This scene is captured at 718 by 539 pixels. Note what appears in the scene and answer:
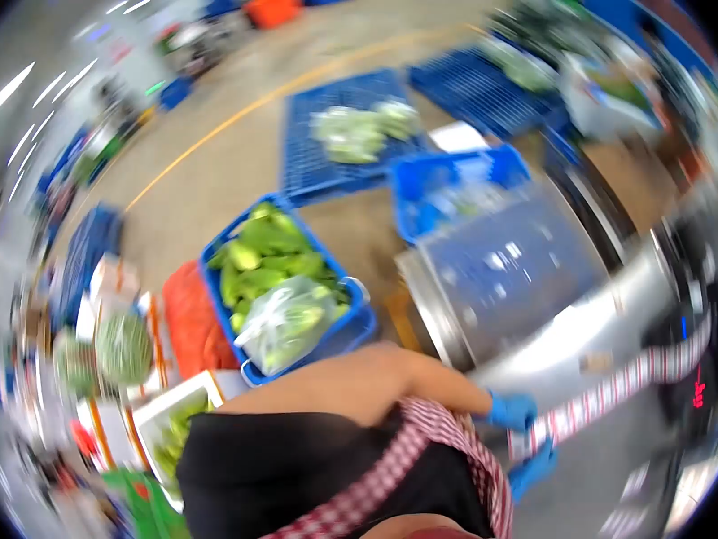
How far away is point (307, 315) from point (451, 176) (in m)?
1.14

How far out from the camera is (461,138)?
1486mm

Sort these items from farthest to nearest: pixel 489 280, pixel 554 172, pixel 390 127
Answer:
pixel 390 127 > pixel 554 172 > pixel 489 280

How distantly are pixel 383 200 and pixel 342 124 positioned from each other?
54.3cm

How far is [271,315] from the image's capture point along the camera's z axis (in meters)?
0.70

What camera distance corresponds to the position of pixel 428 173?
4.754ft

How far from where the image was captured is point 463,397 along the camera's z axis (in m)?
0.34

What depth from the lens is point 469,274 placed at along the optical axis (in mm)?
800

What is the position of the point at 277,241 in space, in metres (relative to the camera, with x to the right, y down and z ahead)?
(-0.305, -0.105, 1.001)

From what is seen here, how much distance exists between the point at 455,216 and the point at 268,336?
101.9 centimetres

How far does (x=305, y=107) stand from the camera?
1.89m

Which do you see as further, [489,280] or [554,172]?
[554,172]

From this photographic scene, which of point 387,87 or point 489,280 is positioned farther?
point 387,87

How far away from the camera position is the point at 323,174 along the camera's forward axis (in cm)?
160.5

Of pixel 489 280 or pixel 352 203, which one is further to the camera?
pixel 352 203

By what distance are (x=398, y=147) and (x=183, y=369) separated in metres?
1.79

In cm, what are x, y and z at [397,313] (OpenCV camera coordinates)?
(20.4, 23.1, 144.2)

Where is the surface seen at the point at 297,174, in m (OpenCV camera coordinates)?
(-0.406, -0.626, 1.723)

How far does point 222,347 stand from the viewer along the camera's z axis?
116.4cm

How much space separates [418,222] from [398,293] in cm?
39.8

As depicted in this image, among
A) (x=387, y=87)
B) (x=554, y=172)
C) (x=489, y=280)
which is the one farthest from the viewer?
(x=387, y=87)

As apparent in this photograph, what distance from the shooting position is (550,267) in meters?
0.74

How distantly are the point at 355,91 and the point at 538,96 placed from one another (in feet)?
4.56
